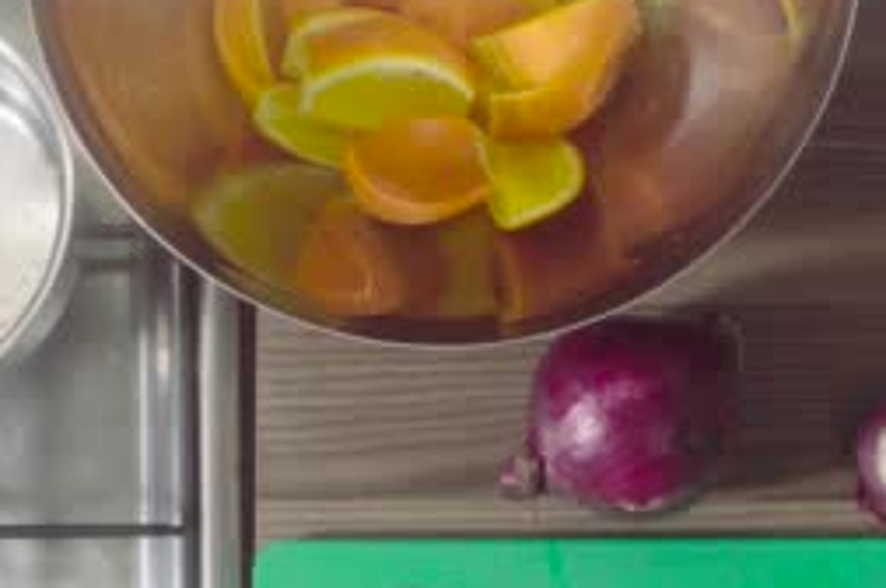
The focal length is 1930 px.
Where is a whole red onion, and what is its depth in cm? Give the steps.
Pixel: (628, 414)
Opposite edges: (506, 491), (737, 348)
Span in the image = sqrt((737 - 506)^2 + (491 - 348)^2) = 272 px
Real span: about 9.1 cm
Distance = focal length * real span / span in the image = 1930 * 9.1 / 272 = 64.6 cm
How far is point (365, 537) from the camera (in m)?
0.694
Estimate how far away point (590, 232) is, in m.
0.637
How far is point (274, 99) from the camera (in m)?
0.617
